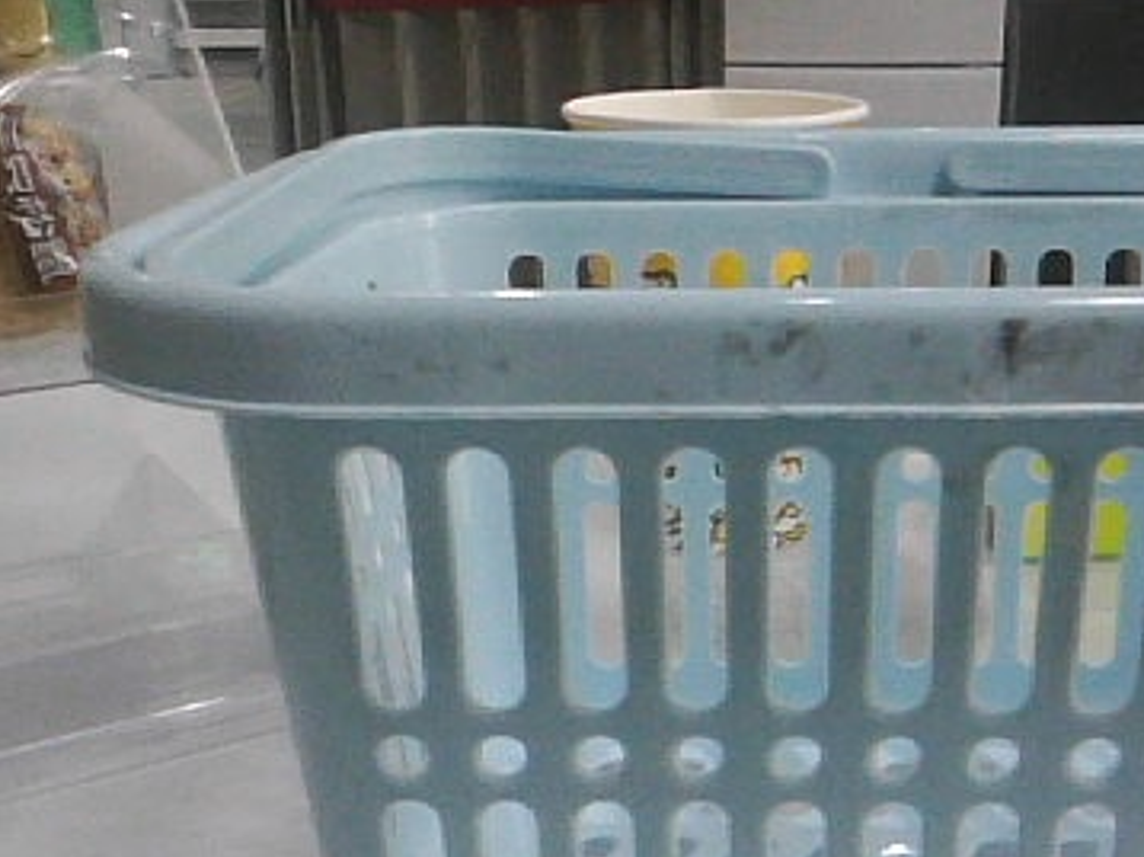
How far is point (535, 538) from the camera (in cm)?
28.2
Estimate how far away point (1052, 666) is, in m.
0.291
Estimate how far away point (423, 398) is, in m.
0.249
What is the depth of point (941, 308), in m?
0.244
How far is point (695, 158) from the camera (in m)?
0.447
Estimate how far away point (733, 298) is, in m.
0.245
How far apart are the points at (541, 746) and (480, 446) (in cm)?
6.1
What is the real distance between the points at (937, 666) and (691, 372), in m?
0.078
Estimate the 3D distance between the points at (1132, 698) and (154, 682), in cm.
37.0
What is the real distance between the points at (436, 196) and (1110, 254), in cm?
19.3
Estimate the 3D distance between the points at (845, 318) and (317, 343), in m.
0.083
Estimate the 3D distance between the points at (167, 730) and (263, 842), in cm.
8.8
